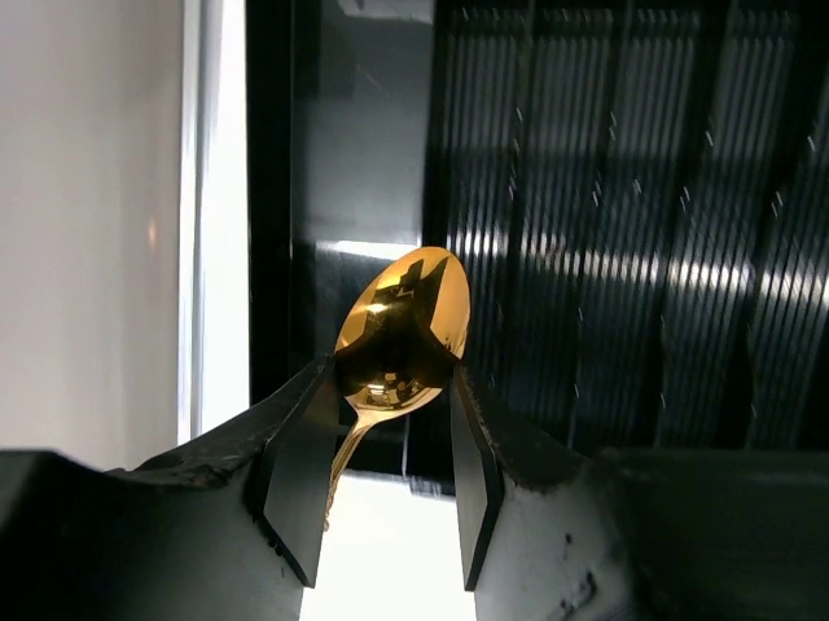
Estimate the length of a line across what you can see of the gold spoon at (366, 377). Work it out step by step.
Actual span ≈ 2.6 cm
Edges: (336, 360), (417, 408)
Span in pixels = √((417 - 336)² + (408 - 360)²) = 94 px
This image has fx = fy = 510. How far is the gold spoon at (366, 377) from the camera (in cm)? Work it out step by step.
Distance = focal length · actual span / span in pixels = 510 · 2.6 / 94 = 14.1 cm
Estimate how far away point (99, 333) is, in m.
0.325
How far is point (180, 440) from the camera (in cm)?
35.1
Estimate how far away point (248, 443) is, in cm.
8.5
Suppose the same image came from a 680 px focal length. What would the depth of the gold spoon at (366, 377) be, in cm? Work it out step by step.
Distance = focal length · actual span / span in pixels = 680 · 2.6 / 94 = 18.8 cm
